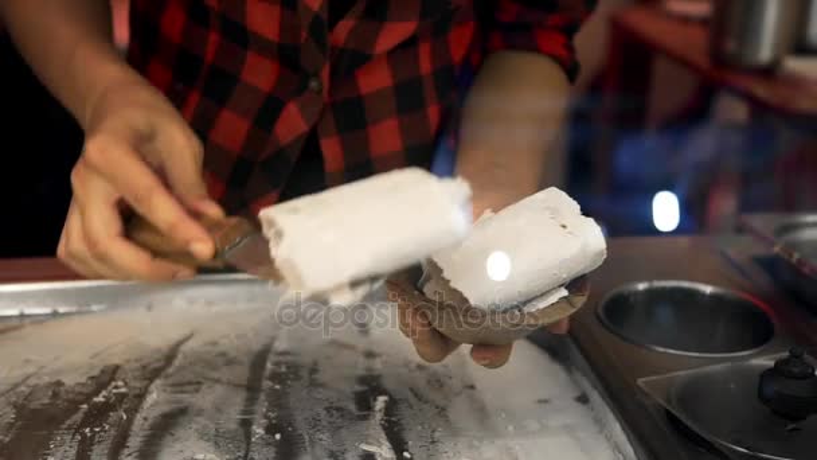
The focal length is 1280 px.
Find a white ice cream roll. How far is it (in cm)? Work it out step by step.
Pixel: (364, 227)
Opposite edges: (273, 252), (469, 201)
Apparent size = √((469 - 273)² + (252 - 201)²) = 203 px
Physical size ≈ 9.3 cm
Depth = focal length × physical size / apparent size = 1280 × 9.3 / 203 = 58.6 cm
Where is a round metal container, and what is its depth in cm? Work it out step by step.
Pixel: (687, 319)
Opposite edges: (598, 308), (773, 328)
Apparent size = √((773 - 598)² + (328 - 308)²) = 176 px
Physical size ≈ 10.5 cm
Depth = focal length × physical size / apparent size = 1280 × 10.5 / 176 = 76.4 cm
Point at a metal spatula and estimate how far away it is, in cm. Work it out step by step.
Pixel: (231, 252)
Opposite edges: (129, 227), (376, 287)
Apparent size = √((376 - 129)² + (287 - 227)²) = 254 px
Physical size ≈ 12.6 cm
Depth = focal length × physical size / apparent size = 1280 × 12.6 / 254 = 63.5 cm
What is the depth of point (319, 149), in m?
0.851
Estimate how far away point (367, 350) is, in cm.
76.1
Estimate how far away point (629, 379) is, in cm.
69.1
